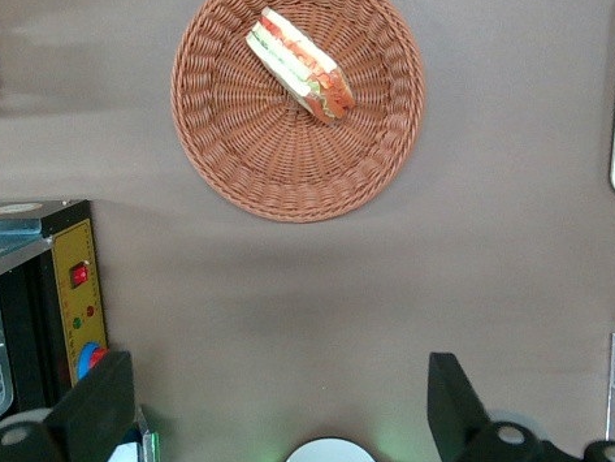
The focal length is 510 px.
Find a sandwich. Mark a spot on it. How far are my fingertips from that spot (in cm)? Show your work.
Where the fingertips would meet: pixel (284, 361), depth ~ 16.3 cm
Sandwich: pixel (302, 68), depth ~ 52.1 cm
Ahead = object depth - fingertip depth = 52.1 - 16.3 = 35.8 cm
Right of the fingertips ~ -0.8 cm
Down from the fingertips ~ -18.8 cm
Total distance = sqrt(ahead**2 + right**2 + down**2) = sqrt(35.8**2 + (-0.8)**2 + (-18.8)**2) = 40.4 cm
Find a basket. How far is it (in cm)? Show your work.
Pixel: (282, 165)
Opposite edges: (173, 91), (423, 91)
Size in pixels = 423 - 173 = 250 px
Physical size ~ 28.8 cm
Depth = focal length * physical size / size in pixels = 510 * 28.8 / 250 = 58.8 cm
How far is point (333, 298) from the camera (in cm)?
68.2
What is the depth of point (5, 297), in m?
0.545
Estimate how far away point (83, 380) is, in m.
0.128
